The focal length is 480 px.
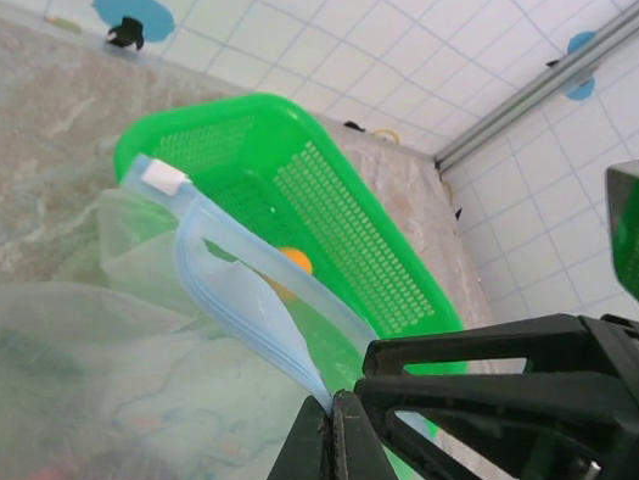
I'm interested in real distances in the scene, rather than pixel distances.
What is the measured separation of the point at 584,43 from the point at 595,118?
12.3 centimetres

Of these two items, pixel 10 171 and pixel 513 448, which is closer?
pixel 513 448

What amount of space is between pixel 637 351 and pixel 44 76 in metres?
0.54

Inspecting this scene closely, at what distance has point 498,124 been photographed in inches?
34.78

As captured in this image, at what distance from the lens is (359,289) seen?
57.5 centimetres

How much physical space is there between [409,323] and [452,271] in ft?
0.82

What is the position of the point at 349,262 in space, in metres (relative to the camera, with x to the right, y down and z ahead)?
(0.036, 0.027, 0.571)

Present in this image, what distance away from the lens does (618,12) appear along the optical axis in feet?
2.42

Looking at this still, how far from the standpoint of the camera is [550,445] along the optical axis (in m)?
0.13

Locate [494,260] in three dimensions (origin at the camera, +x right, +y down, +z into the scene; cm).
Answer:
(32.7, 3.8, 88.6)

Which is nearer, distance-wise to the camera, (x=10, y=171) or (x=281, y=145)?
(x=10, y=171)

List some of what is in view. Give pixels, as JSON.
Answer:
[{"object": "zipper", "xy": [186, 258]}]

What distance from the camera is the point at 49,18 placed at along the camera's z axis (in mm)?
530

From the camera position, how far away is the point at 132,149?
0.38m

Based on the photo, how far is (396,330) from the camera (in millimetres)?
568

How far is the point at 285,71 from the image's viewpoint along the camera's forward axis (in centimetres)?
69.1

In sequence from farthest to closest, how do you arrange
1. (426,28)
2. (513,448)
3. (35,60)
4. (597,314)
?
(597,314)
(426,28)
(35,60)
(513,448)

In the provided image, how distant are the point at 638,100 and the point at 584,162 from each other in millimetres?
116
